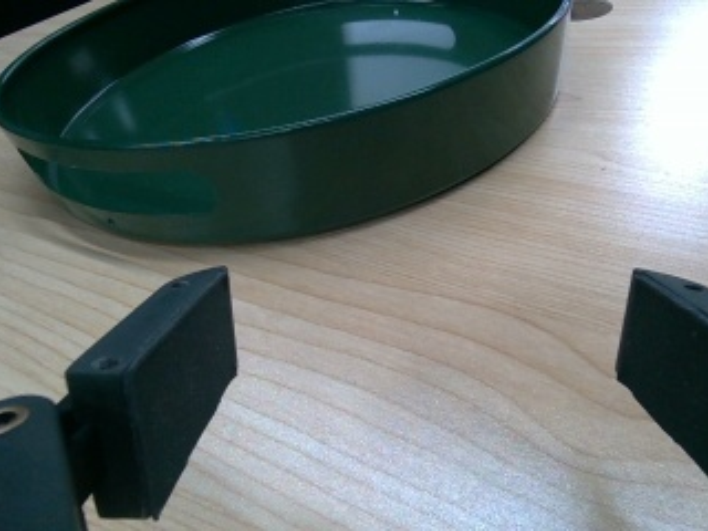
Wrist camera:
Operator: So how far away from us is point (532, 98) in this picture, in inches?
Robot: It's about 8.2 inches away.
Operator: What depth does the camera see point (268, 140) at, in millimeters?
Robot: Somewhere near 166 millimeters.
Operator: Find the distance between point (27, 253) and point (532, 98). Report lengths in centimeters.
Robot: Best guess: 23.6 centimeters.
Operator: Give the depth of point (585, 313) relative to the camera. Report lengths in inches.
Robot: Estimated at 5.8 inches.
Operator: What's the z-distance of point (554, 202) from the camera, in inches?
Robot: Its depth is about 7.4 inches.
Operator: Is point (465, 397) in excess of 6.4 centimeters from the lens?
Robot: Yes.
